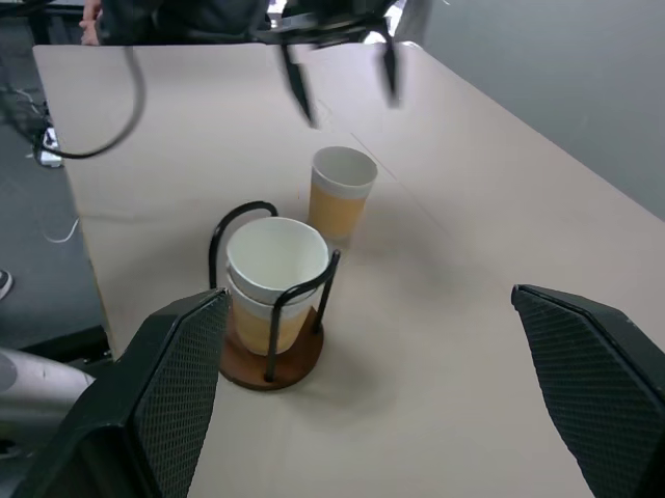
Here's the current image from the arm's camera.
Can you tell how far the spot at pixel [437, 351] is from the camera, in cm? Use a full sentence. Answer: Looking through the camera, the spot at pixel [437, 351] is about 39.9 cm away.
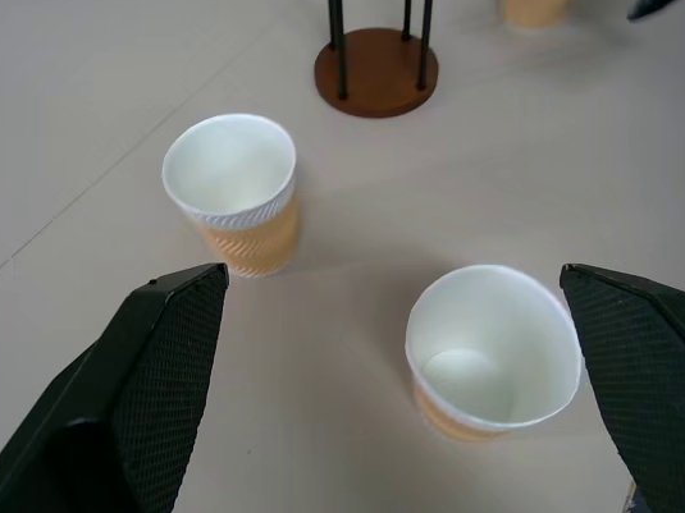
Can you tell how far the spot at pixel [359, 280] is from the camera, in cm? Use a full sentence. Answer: Looking through the camera, the spot at pixel [359, 280] is about 33.6 cm away.
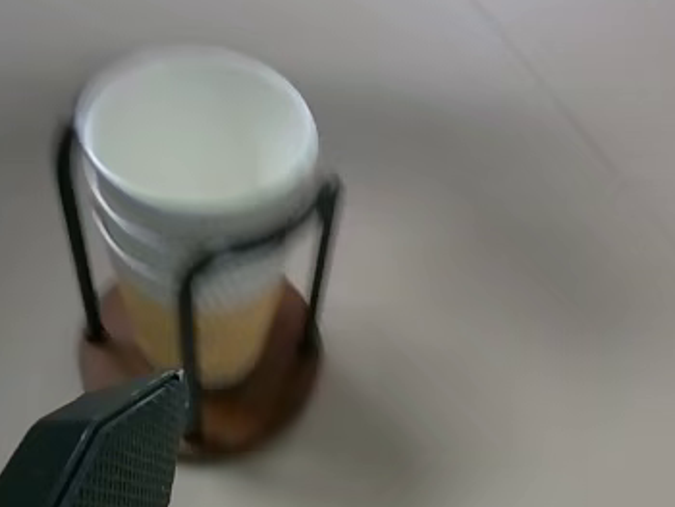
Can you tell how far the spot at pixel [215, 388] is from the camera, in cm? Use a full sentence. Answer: Looking through the camera, the spot at pixel [215, 388] is about 31.7 cm away.
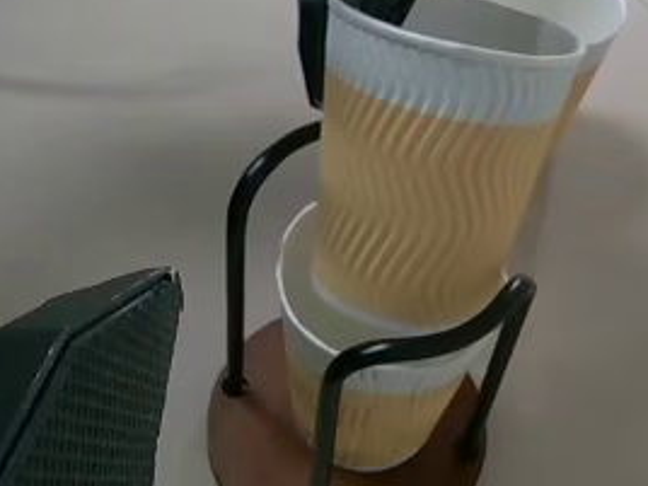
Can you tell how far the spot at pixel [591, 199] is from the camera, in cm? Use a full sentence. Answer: Looking through the camera, the spot at pixel [591, 199] is about 45.2 cm away.
